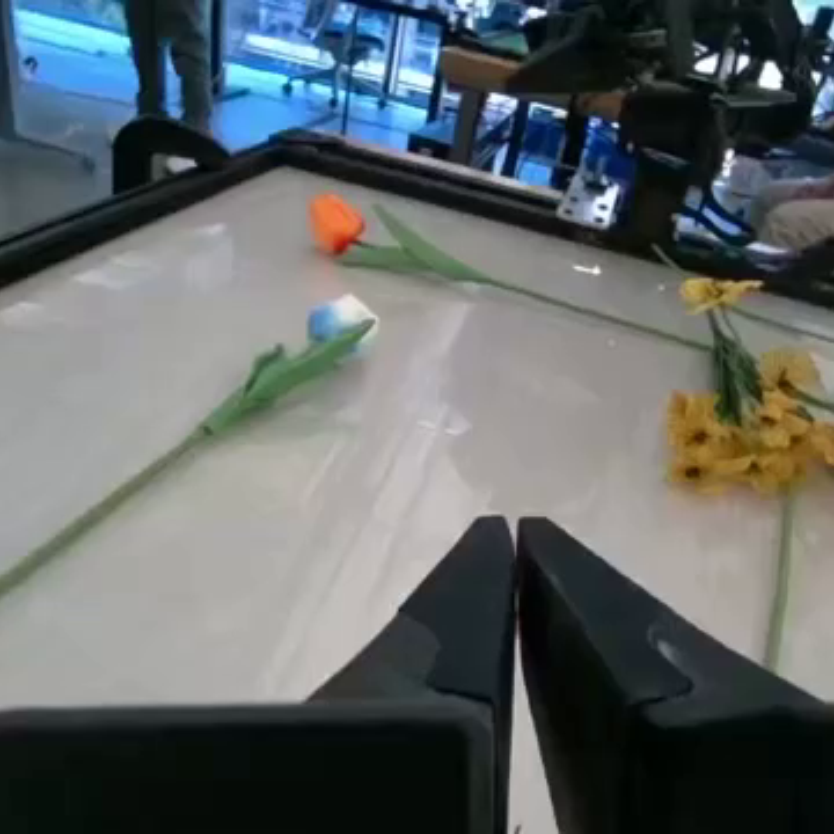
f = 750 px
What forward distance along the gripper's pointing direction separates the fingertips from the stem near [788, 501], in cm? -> ~26.9 centimeters
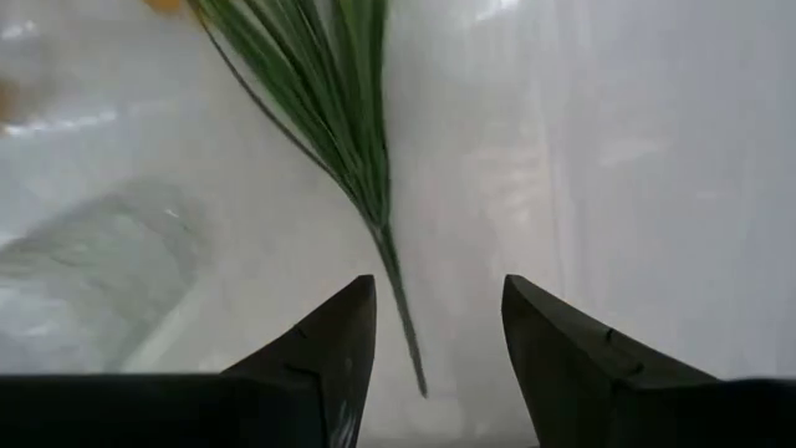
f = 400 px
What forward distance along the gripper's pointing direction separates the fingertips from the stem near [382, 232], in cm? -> ~9.4 centimeters
